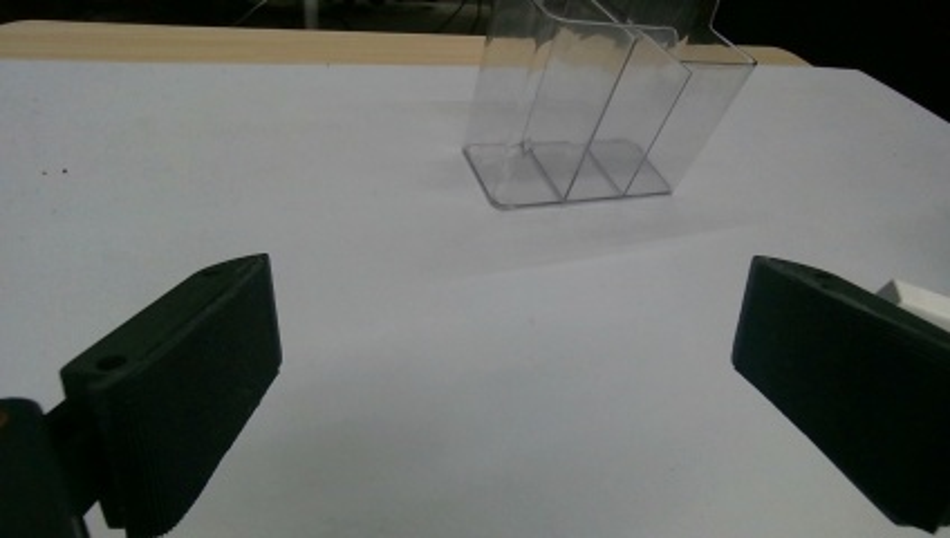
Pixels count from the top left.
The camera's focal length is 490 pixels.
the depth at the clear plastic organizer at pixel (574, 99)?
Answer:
That's 23.7 cm.
